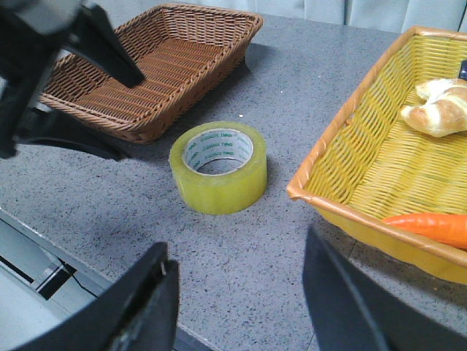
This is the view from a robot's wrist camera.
1. Rotate the picture so its left edge becomes the top. Is the tape now above or below the orange toy carrot?
above
2. Shove the orange toy carrot toward the tape: does it go left or right in this picture?
left
